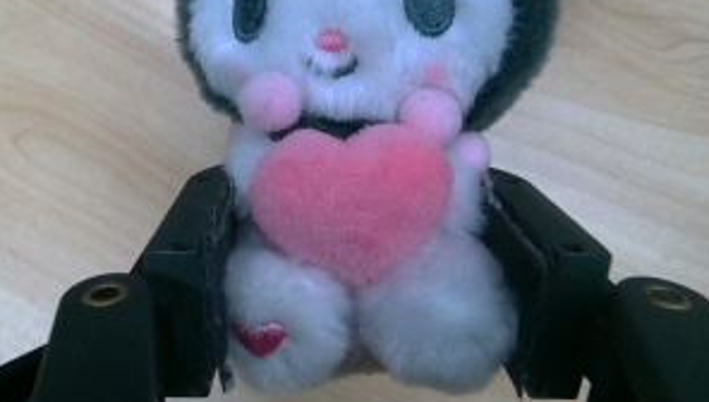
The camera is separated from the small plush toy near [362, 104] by 8.4 cm.
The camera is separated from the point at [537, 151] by 19.6 cm.
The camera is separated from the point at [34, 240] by 17.0 cm.
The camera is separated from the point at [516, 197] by 9.5 cm.
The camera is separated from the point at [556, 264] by 7.7 cm.
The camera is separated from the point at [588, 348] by 8.1 cm.
